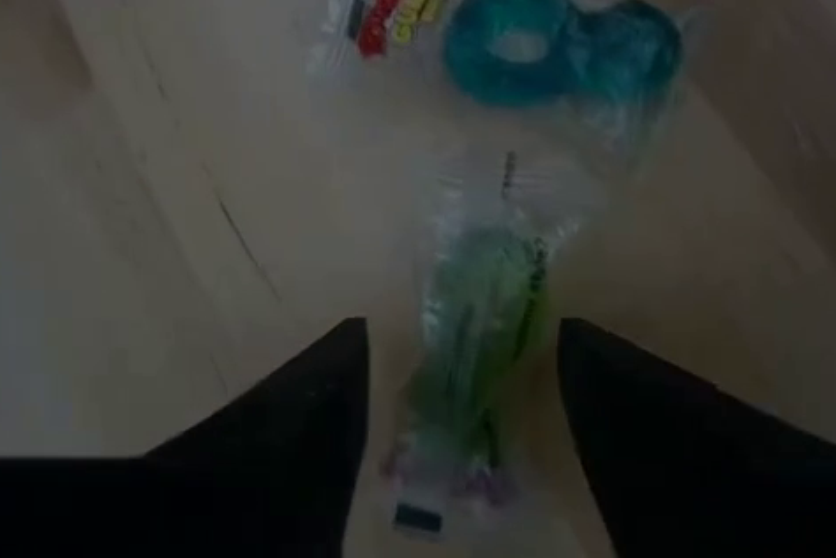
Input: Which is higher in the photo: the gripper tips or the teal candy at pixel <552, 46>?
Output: the teal candy at pixel <552, 46>
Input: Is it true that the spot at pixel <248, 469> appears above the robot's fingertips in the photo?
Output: no
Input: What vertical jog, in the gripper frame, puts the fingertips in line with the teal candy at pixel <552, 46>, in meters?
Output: 0.052 m up
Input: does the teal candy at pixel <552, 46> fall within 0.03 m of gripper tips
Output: no
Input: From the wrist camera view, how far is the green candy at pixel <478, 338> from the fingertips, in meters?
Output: 0.007 m
